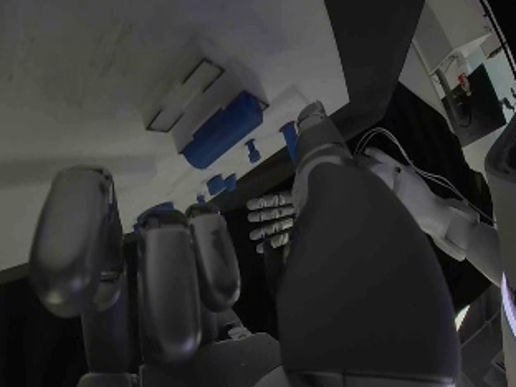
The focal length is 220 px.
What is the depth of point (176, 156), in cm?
21.2
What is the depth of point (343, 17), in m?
0.138
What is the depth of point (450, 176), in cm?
105.0
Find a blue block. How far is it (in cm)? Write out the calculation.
Pixel: (225, 128)
Edges: (187, 160), (259, 102)
Size in pixels = √((259 - 187)² + (160 - 102)²) = 92 px
Actual size ≈ 6.4 cm
Distance from the camera = focal length × actual size / size in pixels = 220 × 6.4 / 92 = 15.3 cm
